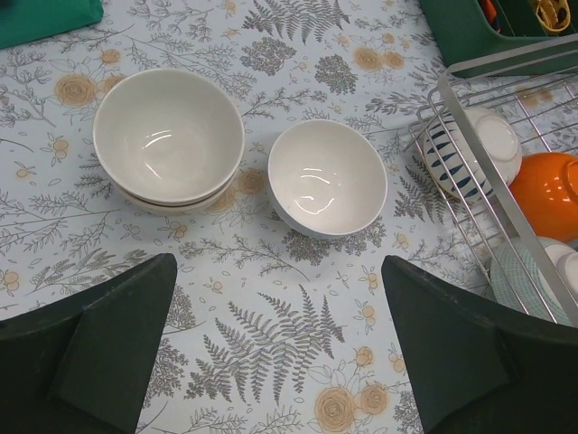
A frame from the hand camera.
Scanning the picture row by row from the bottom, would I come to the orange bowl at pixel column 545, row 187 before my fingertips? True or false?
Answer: False.
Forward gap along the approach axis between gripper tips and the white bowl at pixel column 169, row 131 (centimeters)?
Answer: About 18.3 cm.
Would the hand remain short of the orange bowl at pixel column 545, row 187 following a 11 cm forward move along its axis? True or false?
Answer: True.
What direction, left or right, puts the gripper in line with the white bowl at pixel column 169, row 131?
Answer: Left.
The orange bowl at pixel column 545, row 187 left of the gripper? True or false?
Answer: False.
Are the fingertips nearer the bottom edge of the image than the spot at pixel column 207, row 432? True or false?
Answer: False.
